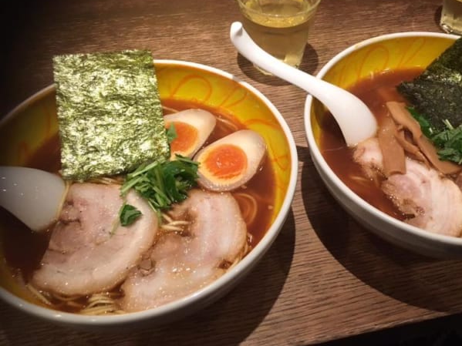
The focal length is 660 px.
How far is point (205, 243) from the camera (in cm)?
44.7
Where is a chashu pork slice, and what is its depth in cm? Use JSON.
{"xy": [189, 251], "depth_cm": 44.3}
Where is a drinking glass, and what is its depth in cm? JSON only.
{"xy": [278, 9], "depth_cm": 62.0}
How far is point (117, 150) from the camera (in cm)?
48.9
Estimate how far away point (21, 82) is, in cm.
58.7
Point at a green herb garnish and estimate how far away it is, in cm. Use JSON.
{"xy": [163, 182], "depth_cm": 46.9}
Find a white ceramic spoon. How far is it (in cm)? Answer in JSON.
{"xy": [317, 88], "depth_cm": 51.0}
